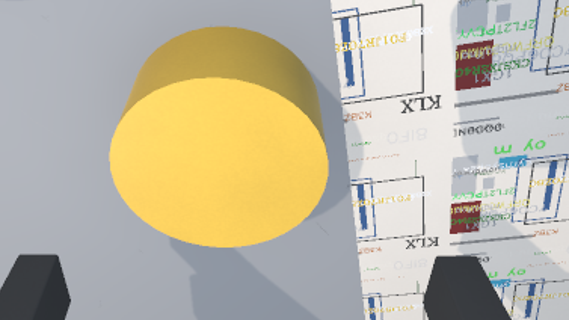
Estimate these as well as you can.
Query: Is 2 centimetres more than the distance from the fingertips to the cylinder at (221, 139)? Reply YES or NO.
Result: NO
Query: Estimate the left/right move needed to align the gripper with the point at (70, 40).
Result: 4.5 centimetres left, approximately.
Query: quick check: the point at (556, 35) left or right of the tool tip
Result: The point at (556, 35)? right.
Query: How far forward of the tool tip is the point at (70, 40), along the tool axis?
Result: Approx. 4.7 centimetres.
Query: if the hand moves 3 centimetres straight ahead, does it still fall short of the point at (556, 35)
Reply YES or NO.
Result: YES
